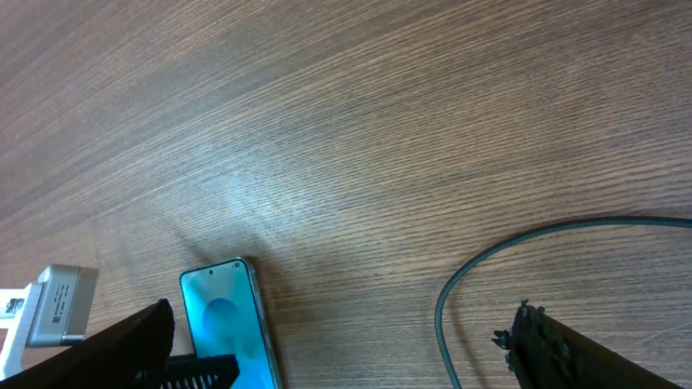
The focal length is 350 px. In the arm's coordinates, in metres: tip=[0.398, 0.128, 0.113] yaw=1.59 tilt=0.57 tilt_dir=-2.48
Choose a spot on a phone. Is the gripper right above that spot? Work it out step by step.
Phone: at (222, 300)
Going straight down, the gripper lands at: (417, 256)
Error right in the image ≈ -0.142 m
Error up in the image ≈ -0.041 m
Image right, in the arm's axes = (cos(yaw), sin(yaw)) = (cos(1.59), sin(1.59)) = (-0.019, 1.000)
Image up, in the arm's axes = (-sin(yaw), cos(yaw)) = (-1.000, -0.019)
Move = error right * image right + error up * image up = -0.142 * (-0.019, 1.000) + (-0.041) * (-1.000, -0.019) = (0.044, -0.141) m
New position = tip + move = (0.398, 0.128) + (0.044, -0.141) = (0.442, -0.013) m
Distance to move = sqrt(0.044^2 + (-0.141)^2) = 0.148 m
Lined up (within 0.02 m)? 0.148 >= 0.02, so no
